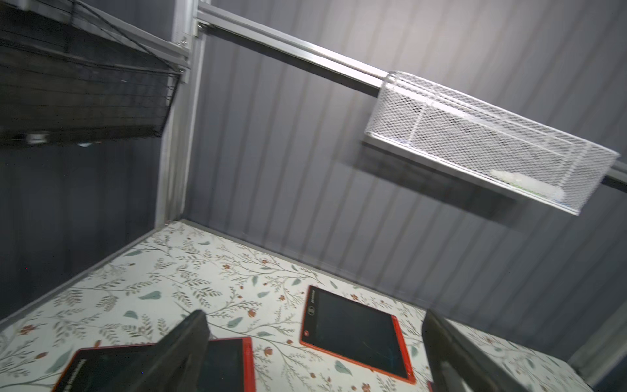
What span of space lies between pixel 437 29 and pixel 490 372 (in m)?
0.547

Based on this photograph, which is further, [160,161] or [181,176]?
[181,176]

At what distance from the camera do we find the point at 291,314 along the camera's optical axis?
1.449 ft

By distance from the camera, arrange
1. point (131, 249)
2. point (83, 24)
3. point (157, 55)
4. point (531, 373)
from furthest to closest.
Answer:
point (531, 373)
point (131, 249)
point (157, 55)
point (83, 24)

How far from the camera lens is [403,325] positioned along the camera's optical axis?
0.515m

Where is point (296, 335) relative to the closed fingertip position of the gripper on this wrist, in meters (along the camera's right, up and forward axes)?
(-0.031, -0.193, 0.310)

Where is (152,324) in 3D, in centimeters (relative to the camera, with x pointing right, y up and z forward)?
(-25.0, -18.9, 34.2)

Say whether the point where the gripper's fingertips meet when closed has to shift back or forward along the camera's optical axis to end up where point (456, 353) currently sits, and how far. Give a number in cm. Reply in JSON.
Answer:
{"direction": "back", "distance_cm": 2.3}

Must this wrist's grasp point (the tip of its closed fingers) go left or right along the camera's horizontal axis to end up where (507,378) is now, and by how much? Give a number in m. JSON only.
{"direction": "right", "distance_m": 0.054}

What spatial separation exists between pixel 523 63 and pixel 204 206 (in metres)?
0.788

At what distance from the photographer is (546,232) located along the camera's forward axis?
1.719 ft

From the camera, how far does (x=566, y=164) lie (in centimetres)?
38.2

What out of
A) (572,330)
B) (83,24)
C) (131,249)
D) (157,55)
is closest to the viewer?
(83,24)

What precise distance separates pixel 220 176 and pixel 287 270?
0.287m

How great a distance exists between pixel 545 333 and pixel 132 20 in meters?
1.150

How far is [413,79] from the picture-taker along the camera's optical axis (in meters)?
0.360

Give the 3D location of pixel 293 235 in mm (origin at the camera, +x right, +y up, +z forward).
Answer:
(-54, -106, 610)

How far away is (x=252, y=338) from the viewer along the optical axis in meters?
0.374

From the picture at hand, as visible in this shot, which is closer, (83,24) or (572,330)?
(83,24)

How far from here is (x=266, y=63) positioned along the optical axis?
19.29 inches

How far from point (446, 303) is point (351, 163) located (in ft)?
1.506

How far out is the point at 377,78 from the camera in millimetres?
456

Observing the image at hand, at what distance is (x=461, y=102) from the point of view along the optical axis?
1.205 ft

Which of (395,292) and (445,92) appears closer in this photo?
(445,92)

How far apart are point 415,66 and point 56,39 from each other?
0.568m

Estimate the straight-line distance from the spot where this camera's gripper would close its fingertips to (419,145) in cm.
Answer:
36.7

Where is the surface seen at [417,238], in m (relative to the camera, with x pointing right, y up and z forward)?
(0.269, -0.107, 0.569)
